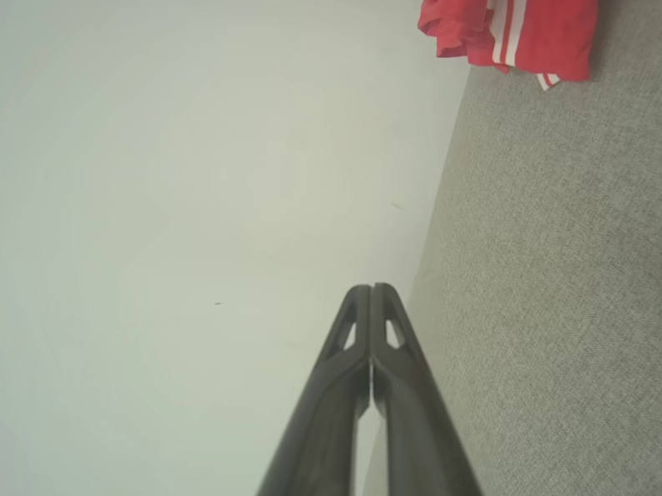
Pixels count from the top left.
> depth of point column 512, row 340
roughly 8.6 inches
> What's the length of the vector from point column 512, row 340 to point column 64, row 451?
roughly 34.3 inches
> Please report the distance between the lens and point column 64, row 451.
roughly 30.3 inches
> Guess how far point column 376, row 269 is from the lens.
roughly 23.9 inches
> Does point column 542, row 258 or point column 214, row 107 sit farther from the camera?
point column 214, row 107
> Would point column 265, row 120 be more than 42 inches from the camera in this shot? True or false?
false
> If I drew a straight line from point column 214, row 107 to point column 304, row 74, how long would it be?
roughly 4.5 inches
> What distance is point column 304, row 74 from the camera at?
roughly 19.8 inches
